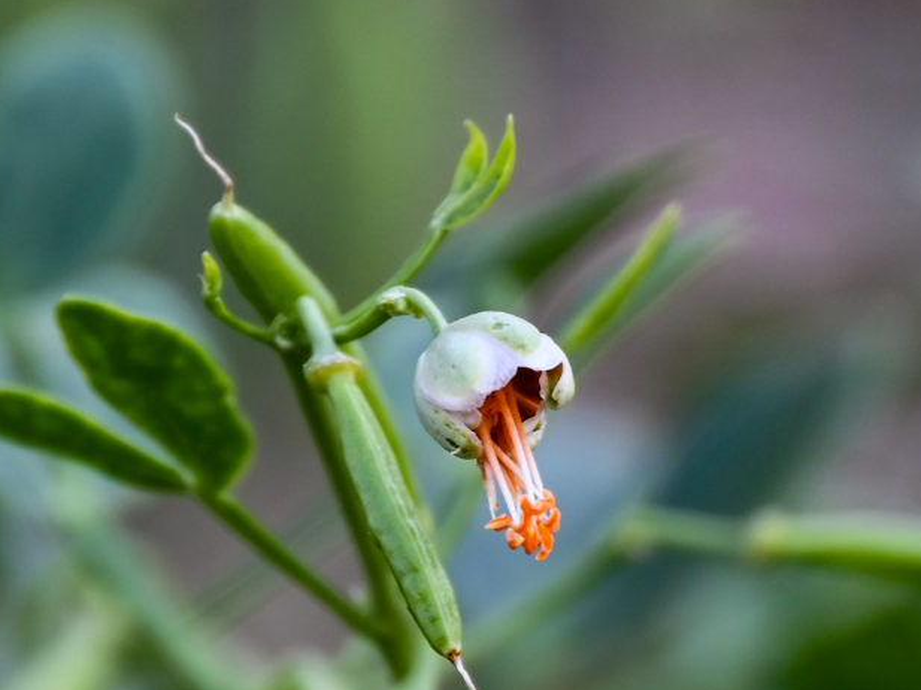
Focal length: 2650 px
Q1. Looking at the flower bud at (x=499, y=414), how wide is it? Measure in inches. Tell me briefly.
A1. The width across the flower bud at (x=499, y=414) works out to 0.5in.

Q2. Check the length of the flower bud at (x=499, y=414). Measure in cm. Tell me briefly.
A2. The estimate for the length of the flower bud at (x=499, y=414) is 2.0cm.

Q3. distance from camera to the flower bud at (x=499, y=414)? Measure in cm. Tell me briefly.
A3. The range from the camera to the flower bud at (x=499, y=414) is 20.8cm.

